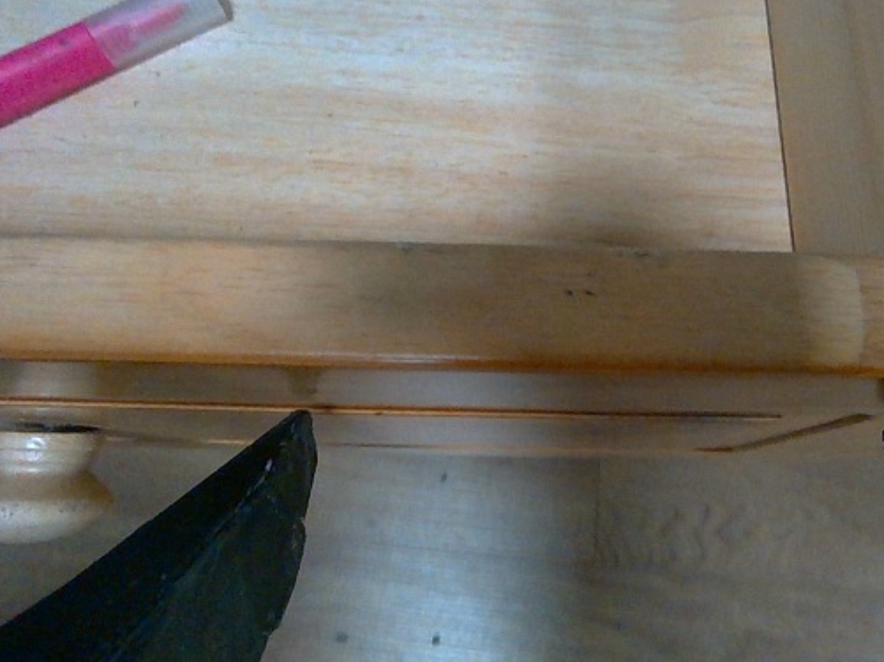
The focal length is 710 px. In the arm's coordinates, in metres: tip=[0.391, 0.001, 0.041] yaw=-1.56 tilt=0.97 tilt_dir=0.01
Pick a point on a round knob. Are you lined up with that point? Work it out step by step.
Round knob: at (43, 495)
Where the gripper would land if lowered vertically: (590, 427)
Offset right in the image ≈ -0.102 m
Offset up in the image ≈ -0.006 m
Image right, in the arm's axes = (cos(yaw), sin(yaw)) = (cos(-1.56), sin(-1.56)) = (0.011, -1.000)
Image up, in the arm's axes = (-sin(yaw), cos(yaw)) = (1.000, 0.011)
Move = offset right × image right + offset up × image up = -0.102 × (0.011, -1.000) + (-0.006) × (1.000, 0.011) = (-0.007, 0.102) m
New position = tip + move = (0.391, 0.001) + (-0.007, 0.102) = (0.384, 0.103) m
Length of the move = √((-0.007)² + 0.102²) = 0.102 m
Lined up (within 0.02 m)? 0.102 ≥ 0.02, so no
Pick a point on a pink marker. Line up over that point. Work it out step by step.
Pink marker: at (129, 32)
Where the gripper would land if lowered vertically: (590, 427)
Offset right in the image ≈ -0.123 m
Offset up in the image ≈ 0.119 m
Image right, in the arm's axes = (cos(yaw), sin(yaw)) = (cos(-1.56), sin(-1.56)) = (0.011, -1.000)
Image up, in the arm's axes = (-sin(yaw), cos(yaw)) = (1.000, 0.011)
Move = offset right × image right + offset up × image up = -0.123 × (0.011, -1.000) + 0.119 × (1.000, 0.011) = (0.118, 0.124) m
New position = tip + move = (0.391, 0.001) + (0.118, 0.124) = (0.509, 0.125) m
Length of the move = √(0.118² + 0.124²) = 0.171 m
Lined up before the move (within 0.02 m)? 0.171 ≥ 0.02, so no
